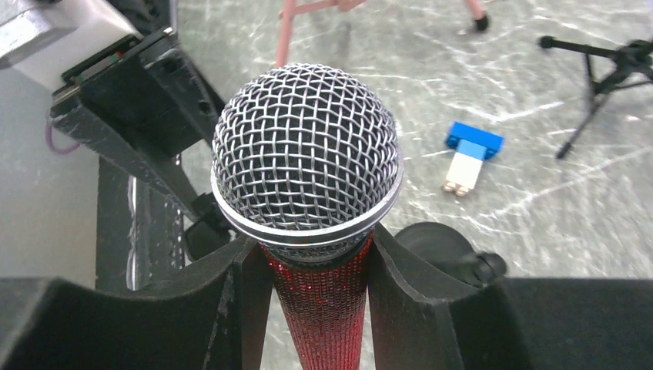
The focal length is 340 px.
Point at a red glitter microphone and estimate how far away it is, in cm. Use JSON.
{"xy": [306, 173], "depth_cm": 7.8}
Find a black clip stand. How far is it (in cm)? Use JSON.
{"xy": [631, 58], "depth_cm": 36.9}
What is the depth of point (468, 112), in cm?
45.9
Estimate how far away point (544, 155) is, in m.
0.436
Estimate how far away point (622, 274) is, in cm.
39.2
